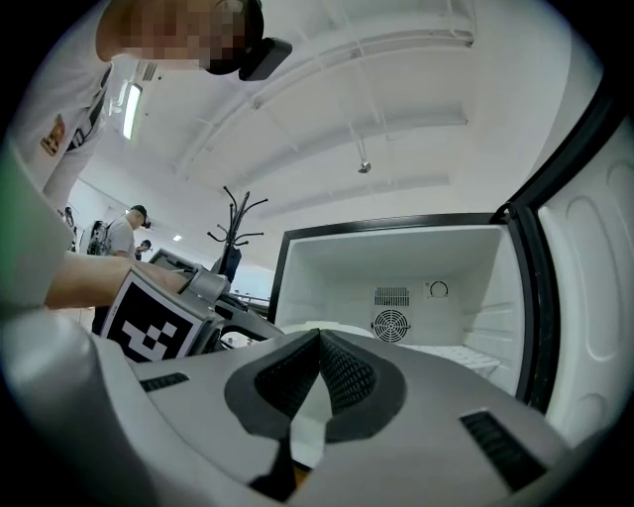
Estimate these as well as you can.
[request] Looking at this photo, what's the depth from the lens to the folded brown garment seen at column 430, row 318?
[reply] not in frame
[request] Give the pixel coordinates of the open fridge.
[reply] column 396, row 258
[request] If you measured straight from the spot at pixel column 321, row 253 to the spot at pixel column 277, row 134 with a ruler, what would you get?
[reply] 390.3 centimetres
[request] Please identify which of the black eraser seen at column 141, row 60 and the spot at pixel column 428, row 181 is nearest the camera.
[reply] no black eraser visible
